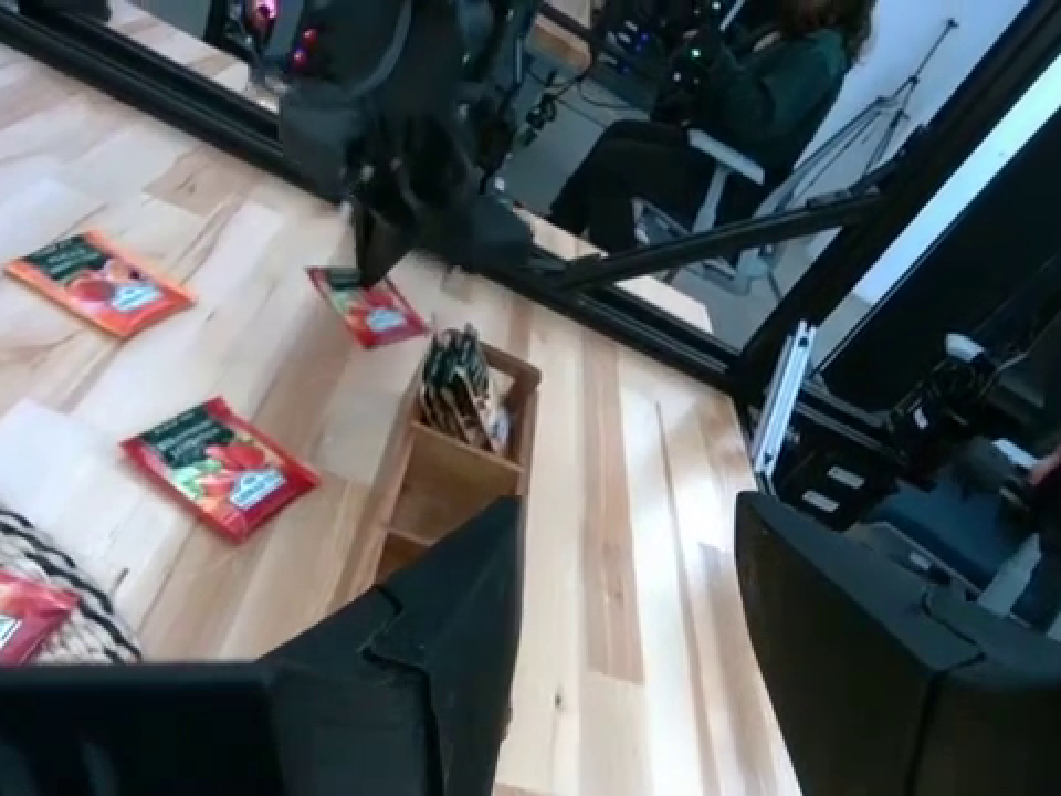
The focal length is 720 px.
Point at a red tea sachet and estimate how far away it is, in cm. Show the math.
Position in the image: (228, 474)
Edge pixels: (165, 421), (277, 511)
Apparent span = √((277 - 165)² + (511 - 421)²) = 144 px
True span ≈ 7.6 cm
Depth = focal length × true span / apparent span = 720 × 7.6 / 144 = 38.0 cm
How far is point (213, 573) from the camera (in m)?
0.328
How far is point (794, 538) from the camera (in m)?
0.087
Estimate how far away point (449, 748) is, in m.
0.065
